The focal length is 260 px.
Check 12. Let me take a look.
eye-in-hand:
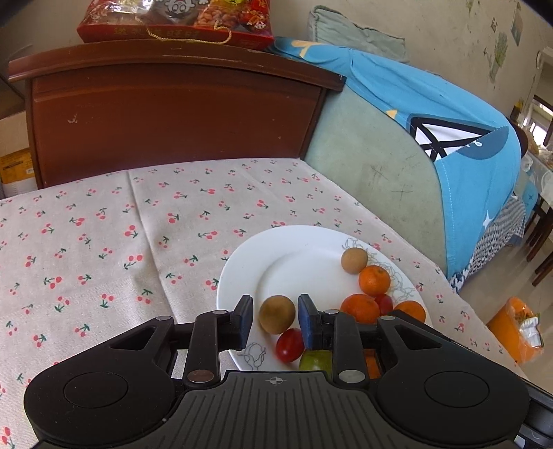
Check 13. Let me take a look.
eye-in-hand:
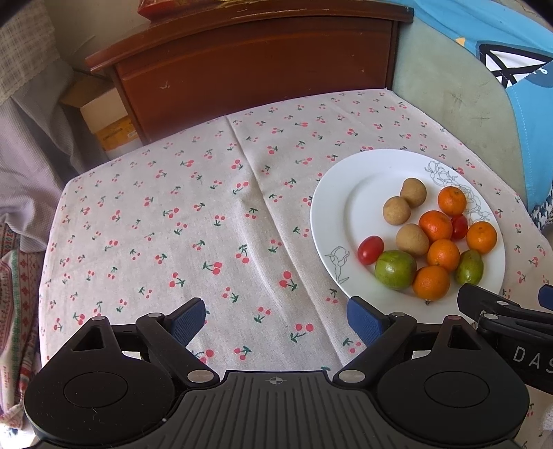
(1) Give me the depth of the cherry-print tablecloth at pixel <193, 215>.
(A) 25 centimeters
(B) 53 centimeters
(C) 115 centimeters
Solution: (A) 25 centimeters
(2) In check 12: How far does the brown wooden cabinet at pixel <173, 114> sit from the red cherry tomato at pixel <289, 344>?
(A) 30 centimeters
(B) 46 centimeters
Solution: (A) 30 centimeters
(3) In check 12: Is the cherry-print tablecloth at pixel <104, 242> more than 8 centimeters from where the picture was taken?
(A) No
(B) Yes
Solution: (B) Yes
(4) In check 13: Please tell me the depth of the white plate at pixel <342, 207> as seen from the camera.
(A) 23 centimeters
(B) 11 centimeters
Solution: (A) 23 centimeters
